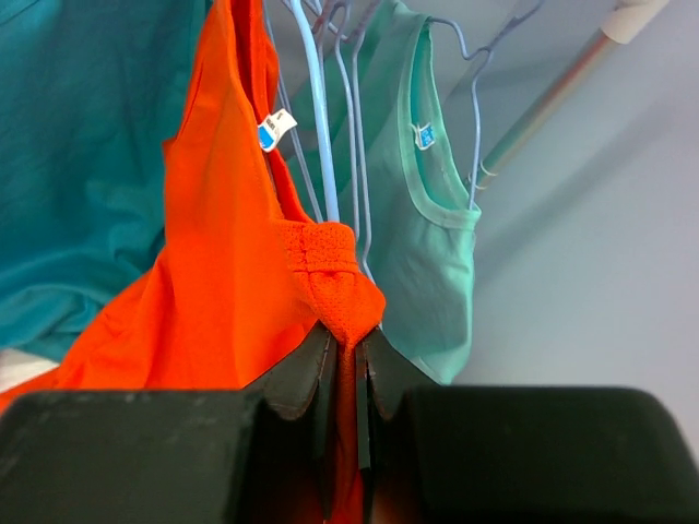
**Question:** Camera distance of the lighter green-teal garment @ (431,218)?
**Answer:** 35.8cm

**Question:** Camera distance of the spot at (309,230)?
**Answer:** 12.2cm

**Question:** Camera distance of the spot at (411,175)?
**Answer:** 39.4cm

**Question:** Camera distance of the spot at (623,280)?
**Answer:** 38.5cm

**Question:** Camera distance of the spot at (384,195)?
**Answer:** 44.0cm

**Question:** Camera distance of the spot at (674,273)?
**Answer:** 34.5cm

